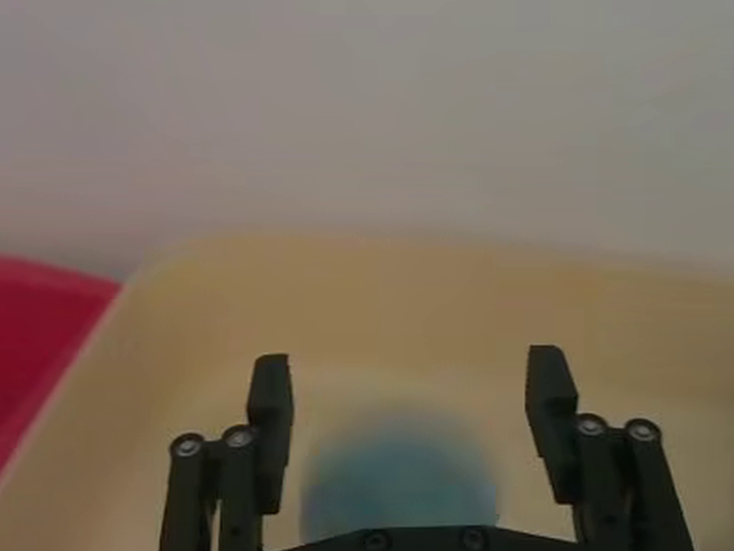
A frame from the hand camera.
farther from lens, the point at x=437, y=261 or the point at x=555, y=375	the point at x=437, y=261
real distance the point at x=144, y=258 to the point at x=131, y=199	4.1 centimeters
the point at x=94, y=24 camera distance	32.3 centimeters
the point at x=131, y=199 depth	38.9 centimeters
